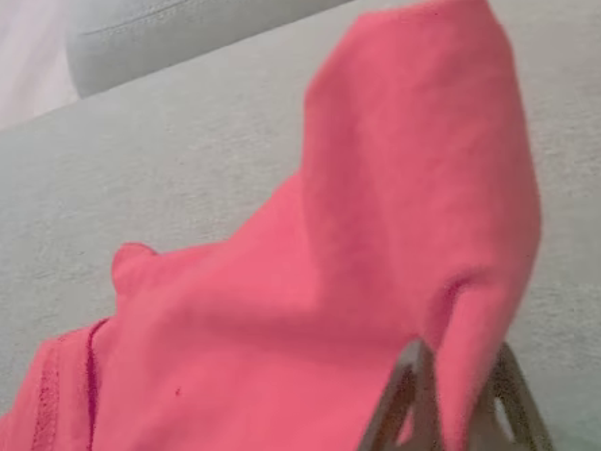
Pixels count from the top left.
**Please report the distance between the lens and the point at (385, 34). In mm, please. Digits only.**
96

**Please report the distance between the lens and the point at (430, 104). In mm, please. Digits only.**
93

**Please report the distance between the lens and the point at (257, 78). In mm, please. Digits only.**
381

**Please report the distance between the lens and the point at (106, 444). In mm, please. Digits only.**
173

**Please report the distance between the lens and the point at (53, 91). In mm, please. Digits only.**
1465

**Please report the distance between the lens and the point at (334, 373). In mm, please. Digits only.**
116

